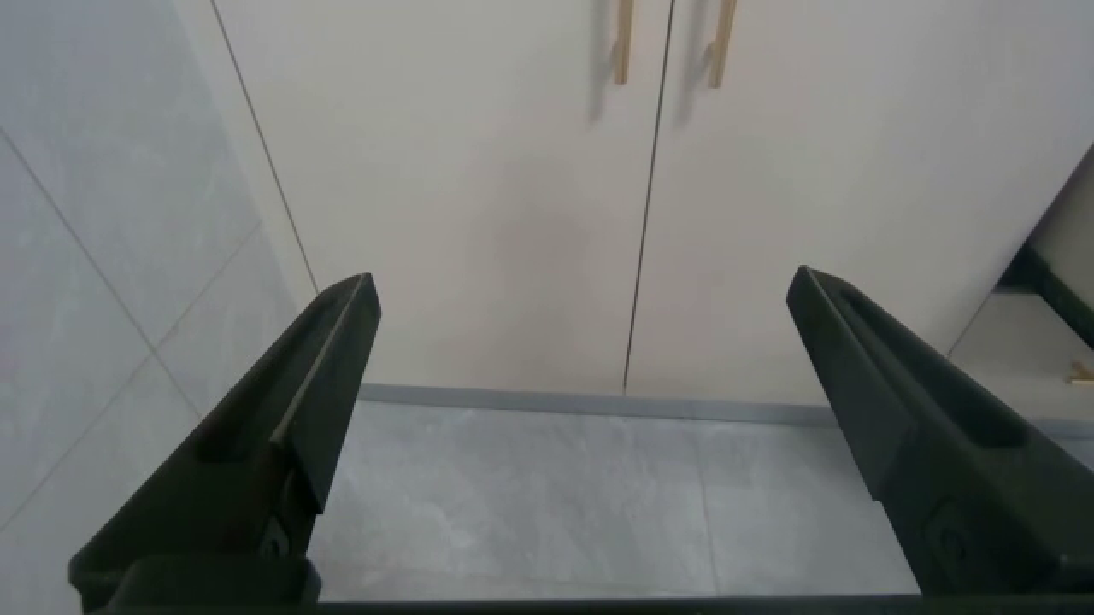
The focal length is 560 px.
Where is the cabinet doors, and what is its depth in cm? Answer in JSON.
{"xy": [665, 204], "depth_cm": 55.7}
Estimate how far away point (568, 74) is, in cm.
47.9
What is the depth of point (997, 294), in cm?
58.8
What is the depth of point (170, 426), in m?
0.491
